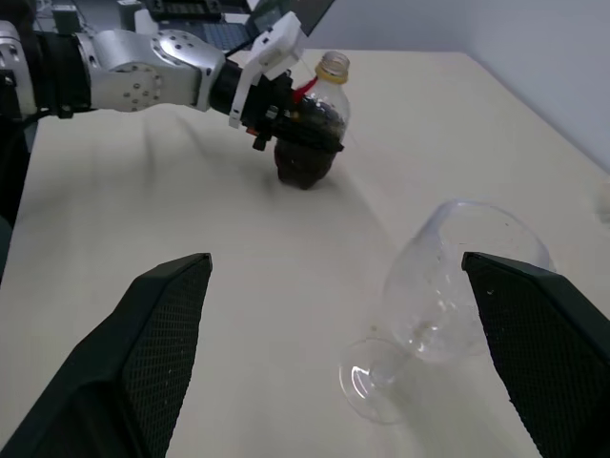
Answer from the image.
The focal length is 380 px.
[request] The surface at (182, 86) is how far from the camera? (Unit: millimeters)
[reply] 347 mm.
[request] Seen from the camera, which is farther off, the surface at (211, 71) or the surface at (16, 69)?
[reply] The surface at (211, 71).
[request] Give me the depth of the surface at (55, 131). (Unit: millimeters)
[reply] 444 mm.
